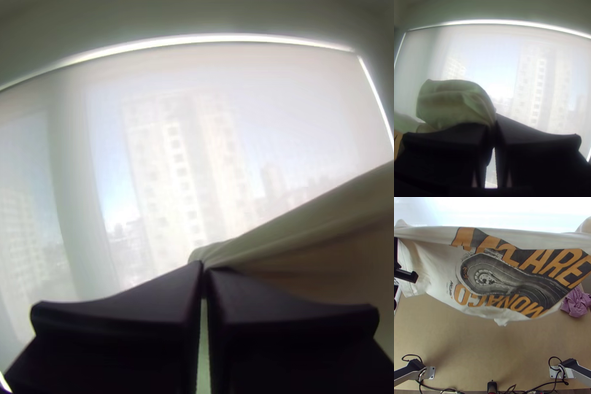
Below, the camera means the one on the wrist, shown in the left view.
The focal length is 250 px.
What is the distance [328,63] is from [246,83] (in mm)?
450

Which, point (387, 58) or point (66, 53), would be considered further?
point (387, 58)

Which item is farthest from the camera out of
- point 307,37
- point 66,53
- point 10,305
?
point 307,37

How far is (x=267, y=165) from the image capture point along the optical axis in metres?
0.79

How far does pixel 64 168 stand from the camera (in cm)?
70.5

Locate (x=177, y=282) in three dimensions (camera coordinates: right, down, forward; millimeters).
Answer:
(-6, 25, 72)

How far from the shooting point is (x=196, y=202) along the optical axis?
0.75 m

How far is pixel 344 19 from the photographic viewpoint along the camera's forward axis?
3.087ft

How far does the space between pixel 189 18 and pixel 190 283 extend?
1008mm

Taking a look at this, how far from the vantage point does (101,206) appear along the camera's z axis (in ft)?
2.33

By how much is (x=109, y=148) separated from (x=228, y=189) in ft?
1.28

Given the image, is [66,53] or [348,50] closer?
[66,53]

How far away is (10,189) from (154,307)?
34.45 inches

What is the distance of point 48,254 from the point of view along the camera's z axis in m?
0.67

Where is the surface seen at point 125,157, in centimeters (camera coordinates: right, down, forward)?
(-21.5, -12.1, 73.6)

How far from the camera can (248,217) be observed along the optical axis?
2.515 feet

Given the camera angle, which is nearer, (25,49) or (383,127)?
(25,49)

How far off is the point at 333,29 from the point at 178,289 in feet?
4.55

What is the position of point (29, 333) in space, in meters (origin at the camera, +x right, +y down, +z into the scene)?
(-0.573, 0.457, 0.620)

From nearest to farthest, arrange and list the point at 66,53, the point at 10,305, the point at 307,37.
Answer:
the point at 10,305 → the point at 66,53 → the point at 307,37

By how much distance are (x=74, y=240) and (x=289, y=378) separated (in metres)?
0.77

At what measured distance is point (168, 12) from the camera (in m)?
0.77

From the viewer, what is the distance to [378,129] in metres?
0.89
